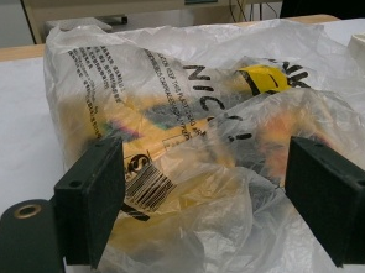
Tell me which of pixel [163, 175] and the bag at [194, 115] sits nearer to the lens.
Pixel [163, 175]
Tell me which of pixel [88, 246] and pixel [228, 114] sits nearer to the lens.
Pixel [88, 246]
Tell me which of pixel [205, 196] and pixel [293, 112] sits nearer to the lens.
Pixel [205, 196]
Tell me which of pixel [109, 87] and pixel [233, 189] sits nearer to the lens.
Pixel [233, 189]
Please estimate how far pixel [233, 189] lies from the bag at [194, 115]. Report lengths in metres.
0.052 metres
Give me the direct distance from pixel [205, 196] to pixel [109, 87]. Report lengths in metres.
0.099 metres
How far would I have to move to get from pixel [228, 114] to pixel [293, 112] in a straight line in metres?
0.043 metres
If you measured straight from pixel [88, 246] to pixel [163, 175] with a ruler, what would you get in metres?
0.076 metres
